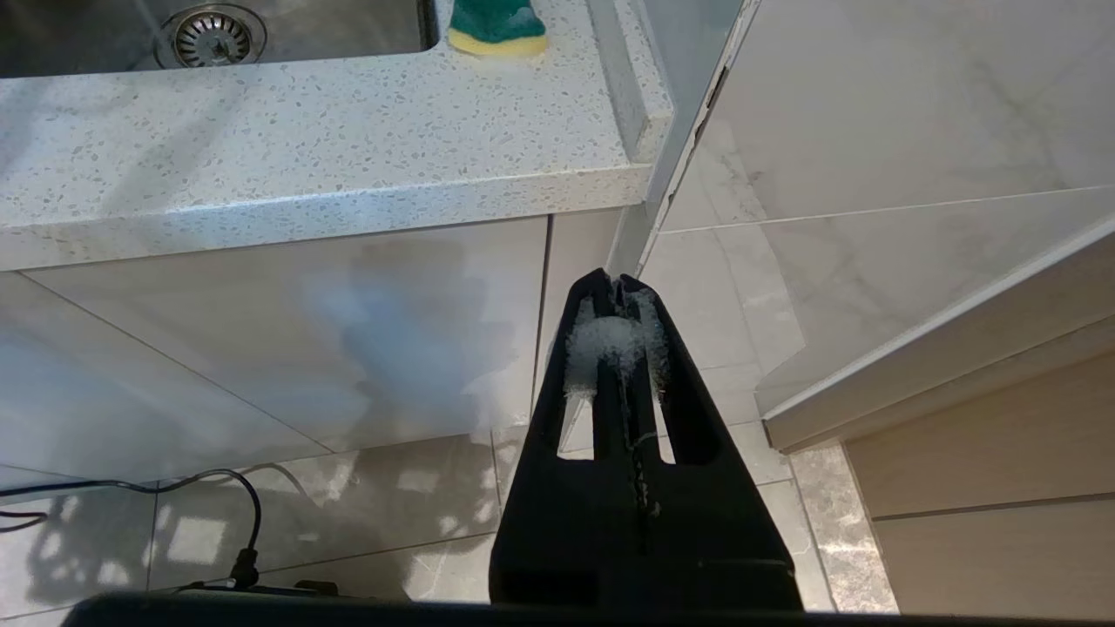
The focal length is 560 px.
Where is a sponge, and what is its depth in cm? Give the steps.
Position in the image: (497, 29)
Endpoints: (449, 28), (544, 28)
Span in the image = 544 - 449 = 95 px
Real span: about 5.4 cm
Distance from the camera = focal length * real span / span in the image = 560 * 5.4 / 95 = 31.8 cm
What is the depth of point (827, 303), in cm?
50.6
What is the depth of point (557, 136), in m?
0.30
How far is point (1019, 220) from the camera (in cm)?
39.7
